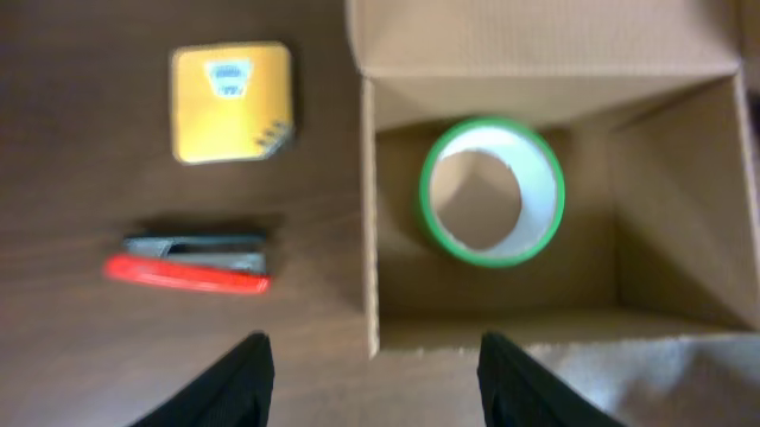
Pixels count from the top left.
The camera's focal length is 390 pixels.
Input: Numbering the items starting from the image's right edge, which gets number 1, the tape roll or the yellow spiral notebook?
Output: The tape roll
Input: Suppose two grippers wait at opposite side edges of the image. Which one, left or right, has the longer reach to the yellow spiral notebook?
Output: Right
